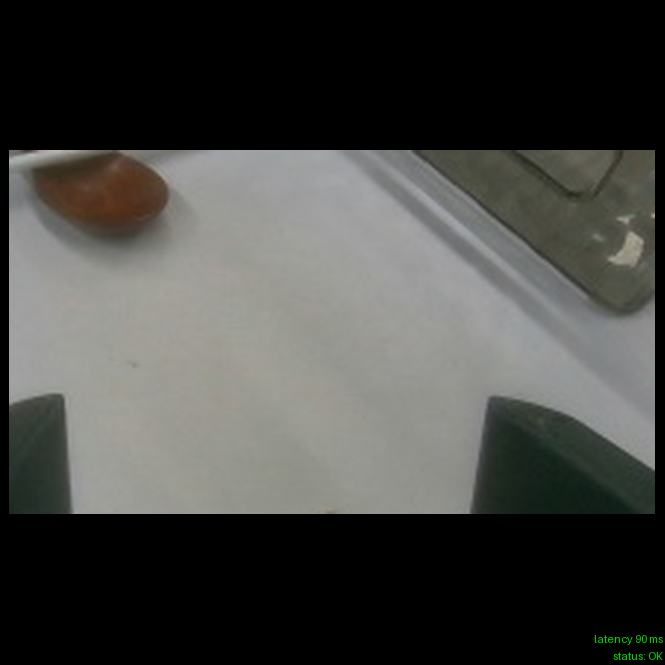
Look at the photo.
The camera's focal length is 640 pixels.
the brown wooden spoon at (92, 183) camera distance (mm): 241
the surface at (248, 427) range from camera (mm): 213
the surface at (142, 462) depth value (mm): 201
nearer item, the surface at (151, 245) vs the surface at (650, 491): surface at (650, 491)
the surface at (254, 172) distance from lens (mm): 276
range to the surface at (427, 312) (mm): 247
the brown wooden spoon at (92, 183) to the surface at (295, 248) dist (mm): 83
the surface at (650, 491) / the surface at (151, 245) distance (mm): 209
